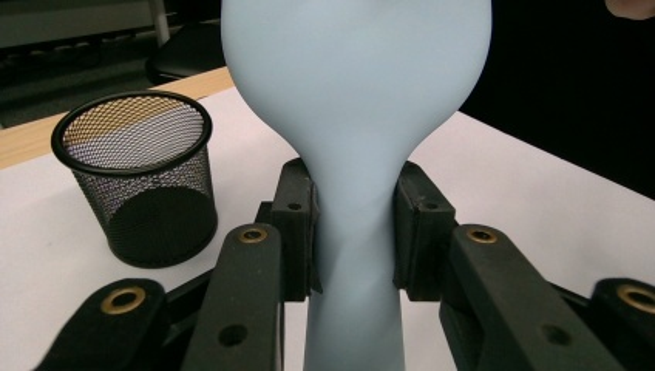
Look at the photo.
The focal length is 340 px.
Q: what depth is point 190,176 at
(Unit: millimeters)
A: 213 mm
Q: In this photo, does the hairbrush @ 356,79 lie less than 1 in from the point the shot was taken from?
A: no
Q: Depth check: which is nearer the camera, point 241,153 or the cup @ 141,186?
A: the cup @ 141,186
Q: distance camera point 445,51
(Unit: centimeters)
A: 7.4 cm
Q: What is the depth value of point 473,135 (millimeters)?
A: 443 mm
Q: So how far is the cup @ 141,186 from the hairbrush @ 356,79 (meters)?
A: 0.165 m
